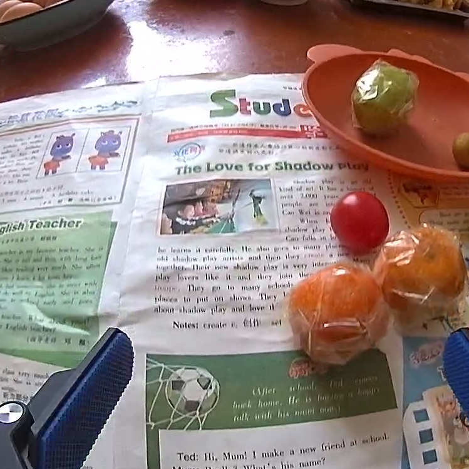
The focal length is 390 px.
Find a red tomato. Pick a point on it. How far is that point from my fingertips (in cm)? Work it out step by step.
Where the fingertips would meet: pixel (285, 331), depth ≈ 13.1 cm
Red tomato: pixel (360, 223), depth ≈ 17.7 cm
Forward = object depth - fingertip depth = 17.7 - 13.1 = 4.6 cm
Right of the fingertips ≈ 3.5 cm
Down from the fingertips ≈ -3.8 cm
Distance = √(forward² + right² + down²) = √(4.6² + 3.5² + (-3.8)²) = 6.9 cm
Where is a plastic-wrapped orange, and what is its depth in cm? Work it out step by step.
Position in the image: (336, 309)
Opposite edges: (295, 337), (379, 290)
Apparent size = √((379 - 295)² + (337 - 290)²) = 96 px
Actual size ≈ 3.6 cm
Distance from the camera = focal length · actual size / apparent size = 390 · 3.6 / 96 = 14.6 cm
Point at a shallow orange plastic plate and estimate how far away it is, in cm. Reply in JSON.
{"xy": [454, 102], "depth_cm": 26.8}
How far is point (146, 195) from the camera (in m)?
0.203
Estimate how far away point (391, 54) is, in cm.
27.4
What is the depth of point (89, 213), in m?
0.194
